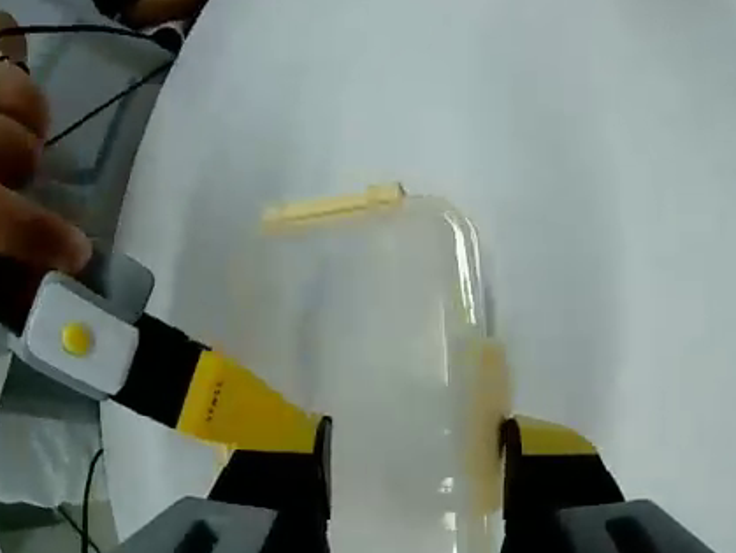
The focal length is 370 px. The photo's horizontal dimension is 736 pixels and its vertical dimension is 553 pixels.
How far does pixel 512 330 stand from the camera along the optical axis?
18.1 cm

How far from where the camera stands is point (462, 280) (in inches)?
7.62

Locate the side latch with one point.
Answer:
[483,411]

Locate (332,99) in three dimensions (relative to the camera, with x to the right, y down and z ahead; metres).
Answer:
(-0.029, -0.131, 0.253)

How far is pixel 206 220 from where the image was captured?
27.1cm

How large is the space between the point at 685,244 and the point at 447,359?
0.153 m

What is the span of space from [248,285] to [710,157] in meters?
0.321

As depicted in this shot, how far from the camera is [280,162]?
0.256 meters

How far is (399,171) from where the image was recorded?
0.221m

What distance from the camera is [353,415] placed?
201 millimetres

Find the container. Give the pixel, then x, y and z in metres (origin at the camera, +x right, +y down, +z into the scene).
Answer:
(378,341), at (0.006, 0.036, 0.204)

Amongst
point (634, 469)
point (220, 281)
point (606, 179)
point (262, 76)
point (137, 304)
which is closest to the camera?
point (137, 304)

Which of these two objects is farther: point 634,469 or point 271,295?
point 271,295

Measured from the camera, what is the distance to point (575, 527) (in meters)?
0.052

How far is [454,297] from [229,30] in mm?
384

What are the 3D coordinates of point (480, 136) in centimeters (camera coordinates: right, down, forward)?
(6.7, -8.6, 20.7)

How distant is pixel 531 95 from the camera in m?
0.201

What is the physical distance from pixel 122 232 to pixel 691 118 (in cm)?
49.2

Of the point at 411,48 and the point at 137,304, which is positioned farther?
the point at 411,48
